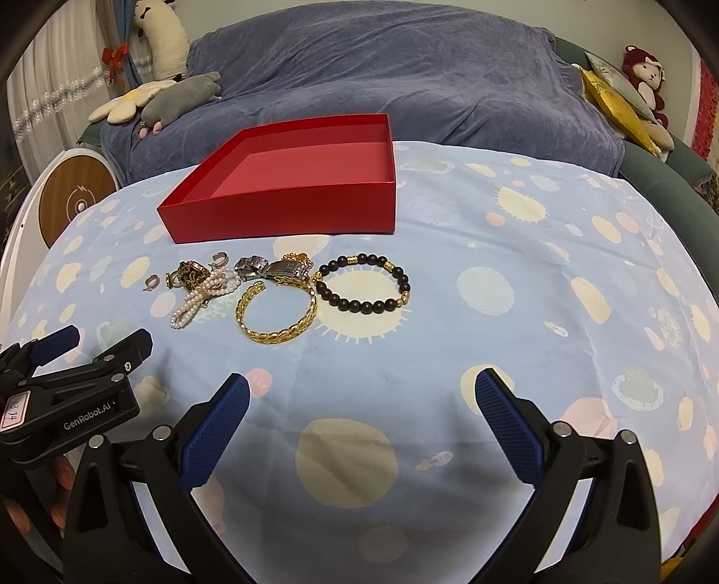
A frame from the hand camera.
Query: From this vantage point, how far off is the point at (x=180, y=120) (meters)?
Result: 0.811 m
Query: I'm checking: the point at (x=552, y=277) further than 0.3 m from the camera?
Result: no
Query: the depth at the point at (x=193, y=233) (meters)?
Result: 0.245 m
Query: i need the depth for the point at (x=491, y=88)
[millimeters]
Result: 776 mm
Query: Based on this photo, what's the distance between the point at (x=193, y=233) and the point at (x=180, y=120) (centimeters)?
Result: 104.3 cm
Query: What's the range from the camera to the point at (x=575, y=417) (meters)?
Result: 0.121 m
